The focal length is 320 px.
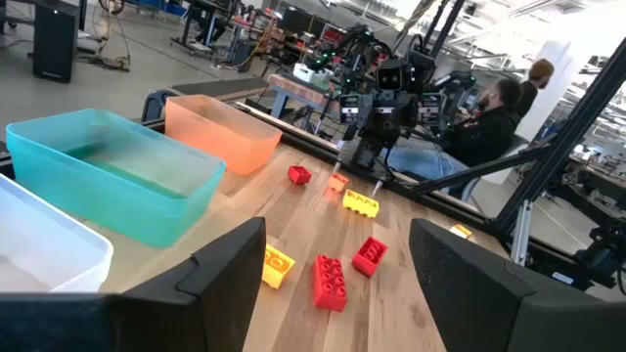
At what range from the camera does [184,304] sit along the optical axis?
53 millimetres

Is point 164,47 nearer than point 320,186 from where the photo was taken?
No

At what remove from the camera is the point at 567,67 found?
12.388 ft

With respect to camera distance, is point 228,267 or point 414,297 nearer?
point 228,267

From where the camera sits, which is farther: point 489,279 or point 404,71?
point 404,71

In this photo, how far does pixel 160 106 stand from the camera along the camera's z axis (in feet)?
2.063

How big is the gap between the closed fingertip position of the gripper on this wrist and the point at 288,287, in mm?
258

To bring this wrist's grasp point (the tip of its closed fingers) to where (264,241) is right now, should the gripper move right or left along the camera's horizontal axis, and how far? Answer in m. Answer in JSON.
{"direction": "left", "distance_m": 0.026}

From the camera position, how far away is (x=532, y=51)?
395.4 cm

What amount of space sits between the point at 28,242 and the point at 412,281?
1.400 feet

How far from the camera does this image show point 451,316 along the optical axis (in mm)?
82

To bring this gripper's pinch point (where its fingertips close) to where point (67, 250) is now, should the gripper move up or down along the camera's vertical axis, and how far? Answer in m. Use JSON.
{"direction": "down", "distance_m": 0.034}

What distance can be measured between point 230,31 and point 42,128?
17.230 ft

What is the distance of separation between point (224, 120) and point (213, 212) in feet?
0.942

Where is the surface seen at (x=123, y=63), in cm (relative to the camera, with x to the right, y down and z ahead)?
(-223.5, -135.7, 366.9)

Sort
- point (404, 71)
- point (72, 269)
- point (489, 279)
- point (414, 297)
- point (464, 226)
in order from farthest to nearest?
point (464, 226) > point (404, 71) > point (414, 297) > point (72, 269) > point (489, 279)

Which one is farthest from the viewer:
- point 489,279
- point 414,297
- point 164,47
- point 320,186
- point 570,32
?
point 164,47

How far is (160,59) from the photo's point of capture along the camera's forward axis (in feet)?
14.750

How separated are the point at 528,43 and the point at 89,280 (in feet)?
16.449

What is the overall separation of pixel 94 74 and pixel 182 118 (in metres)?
3.372

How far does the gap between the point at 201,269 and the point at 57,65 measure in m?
3.540

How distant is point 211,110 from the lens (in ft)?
2.107

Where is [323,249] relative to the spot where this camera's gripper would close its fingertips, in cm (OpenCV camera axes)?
(0.1, 7.8, 32.4)

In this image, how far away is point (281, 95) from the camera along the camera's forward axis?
71.05 inches

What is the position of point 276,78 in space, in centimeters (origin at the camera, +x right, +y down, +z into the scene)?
(-21.8, -56.6, 178.4)

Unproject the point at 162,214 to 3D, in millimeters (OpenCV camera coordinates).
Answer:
(-145, 34, 301)

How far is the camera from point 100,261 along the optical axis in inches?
8.77
